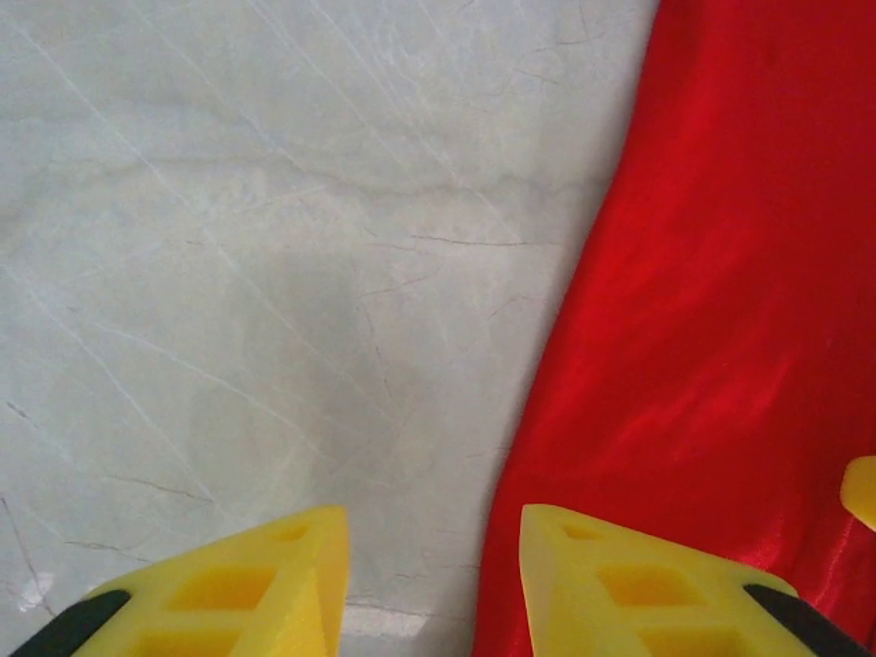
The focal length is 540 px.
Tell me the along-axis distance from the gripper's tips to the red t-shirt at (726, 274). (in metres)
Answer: 0.078 m
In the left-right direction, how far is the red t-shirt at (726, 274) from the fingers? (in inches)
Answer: 3.4 in to the right
